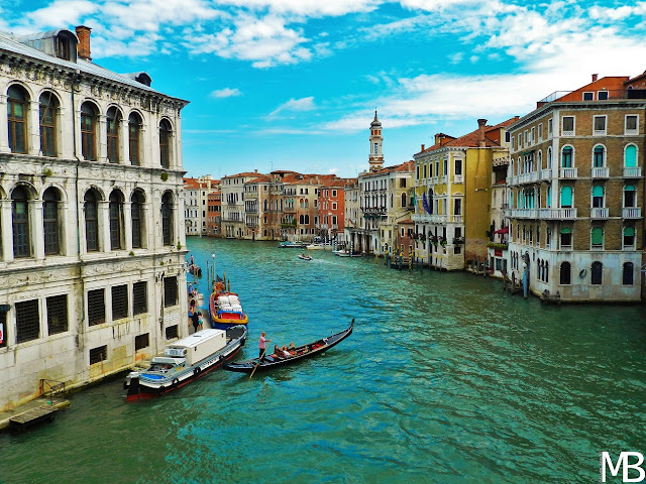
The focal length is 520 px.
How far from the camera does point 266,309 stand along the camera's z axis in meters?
29.5

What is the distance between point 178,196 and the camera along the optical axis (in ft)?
63.6

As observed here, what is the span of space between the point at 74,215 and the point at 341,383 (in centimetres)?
996

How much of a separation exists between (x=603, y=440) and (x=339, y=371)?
8.51 metres

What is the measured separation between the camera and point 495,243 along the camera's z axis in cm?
3938

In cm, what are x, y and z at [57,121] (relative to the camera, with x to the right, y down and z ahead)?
(-768, -348, 1506)

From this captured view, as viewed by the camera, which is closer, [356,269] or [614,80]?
[614,80]

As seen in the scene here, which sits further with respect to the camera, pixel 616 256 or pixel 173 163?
pixel 616 256

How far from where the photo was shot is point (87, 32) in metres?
19.8

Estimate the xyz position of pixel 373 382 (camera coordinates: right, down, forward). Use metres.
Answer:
(1.72, 4.76, 17.64)

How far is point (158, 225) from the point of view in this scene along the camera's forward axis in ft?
60.7

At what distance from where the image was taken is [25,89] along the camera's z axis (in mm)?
14102

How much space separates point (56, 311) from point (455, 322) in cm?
1789

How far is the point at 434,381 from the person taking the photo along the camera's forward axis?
691 inches

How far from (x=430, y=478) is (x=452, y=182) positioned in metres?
34.2

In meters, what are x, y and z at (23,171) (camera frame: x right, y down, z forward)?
(-8.04, -1.88, 14.02)

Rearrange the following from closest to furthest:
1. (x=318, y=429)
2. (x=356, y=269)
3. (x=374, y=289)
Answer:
1. (x=318, y=429)
2. (x=374, y=289)
3. (x=356, y=269)

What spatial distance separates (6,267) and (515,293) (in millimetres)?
27240

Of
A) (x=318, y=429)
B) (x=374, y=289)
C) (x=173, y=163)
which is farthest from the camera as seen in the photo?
(x=374, y=289)

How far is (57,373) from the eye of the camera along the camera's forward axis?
14.8 m

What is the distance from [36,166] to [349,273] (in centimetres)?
3241

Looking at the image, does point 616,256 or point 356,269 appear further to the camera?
point 356,269

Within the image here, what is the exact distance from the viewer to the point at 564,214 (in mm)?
27922
